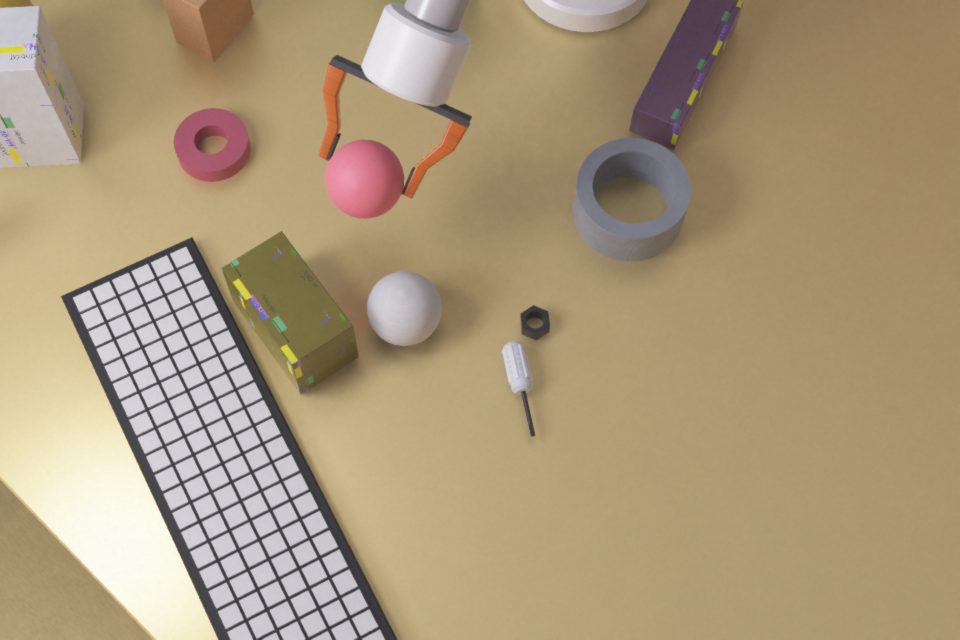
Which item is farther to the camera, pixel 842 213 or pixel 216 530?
pixel 842 213

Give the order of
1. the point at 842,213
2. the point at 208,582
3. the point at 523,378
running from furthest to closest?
1. the point at 842,213
2. the point at 523,378
3. the point at 208,582

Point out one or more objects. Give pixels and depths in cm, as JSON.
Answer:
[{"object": "ball", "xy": [364, 179], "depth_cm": 115.4}]

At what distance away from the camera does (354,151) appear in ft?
3.811

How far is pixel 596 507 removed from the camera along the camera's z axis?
1.215 meters

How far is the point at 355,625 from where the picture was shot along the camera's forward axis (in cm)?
115.5

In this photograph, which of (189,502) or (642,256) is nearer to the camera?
(189,502)

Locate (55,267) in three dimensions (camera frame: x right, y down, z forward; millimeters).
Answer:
(-394, -49, 1303)

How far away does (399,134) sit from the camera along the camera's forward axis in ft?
4.482

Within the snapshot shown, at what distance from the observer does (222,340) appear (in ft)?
4.122

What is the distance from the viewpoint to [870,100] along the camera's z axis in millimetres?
1388

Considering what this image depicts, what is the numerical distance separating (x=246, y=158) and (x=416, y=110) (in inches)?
6.78

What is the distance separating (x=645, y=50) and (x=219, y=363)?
52.9 cm

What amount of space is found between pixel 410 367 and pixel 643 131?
329 mm

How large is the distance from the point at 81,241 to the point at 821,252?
694 mm

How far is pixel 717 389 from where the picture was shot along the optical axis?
4.137 feet

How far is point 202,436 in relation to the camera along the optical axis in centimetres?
121.9

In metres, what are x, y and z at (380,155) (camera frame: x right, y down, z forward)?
(-0.082, -0.136, 1.163)
